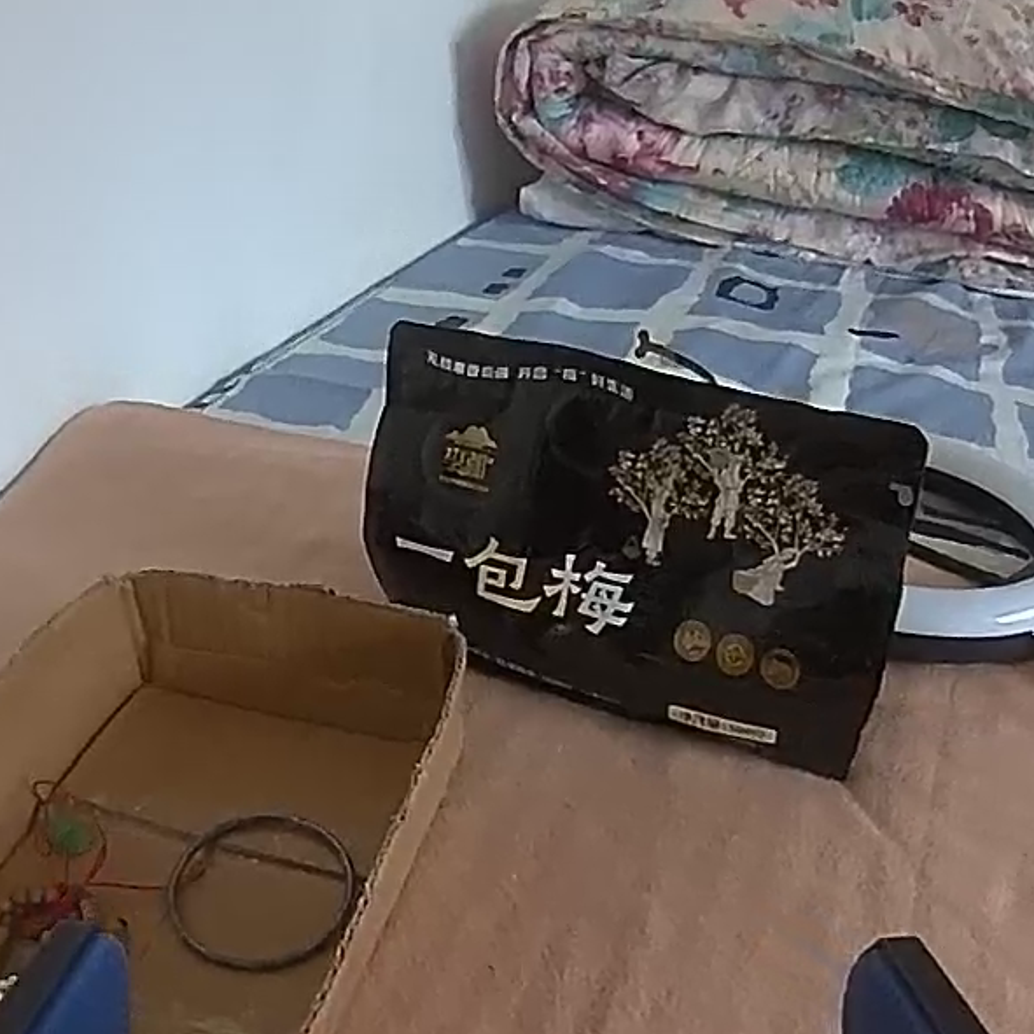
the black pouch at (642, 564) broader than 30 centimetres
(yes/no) no
